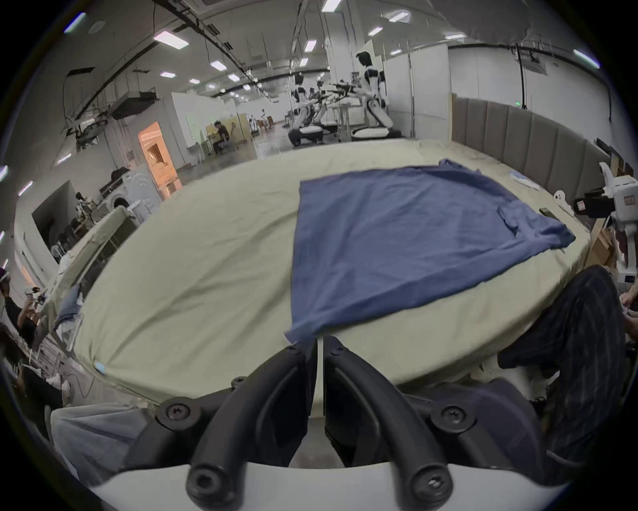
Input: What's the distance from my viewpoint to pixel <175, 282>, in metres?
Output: 0.288 m
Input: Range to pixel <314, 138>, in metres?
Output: 3.258 m
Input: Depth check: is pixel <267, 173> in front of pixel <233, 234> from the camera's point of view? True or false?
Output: False
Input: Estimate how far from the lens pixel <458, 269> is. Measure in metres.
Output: 0.215 m
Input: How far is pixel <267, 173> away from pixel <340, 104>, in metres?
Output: 3.553 m
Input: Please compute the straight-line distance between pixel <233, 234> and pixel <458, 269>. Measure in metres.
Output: 0.416 m
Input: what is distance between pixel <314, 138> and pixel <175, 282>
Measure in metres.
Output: 3.813 m
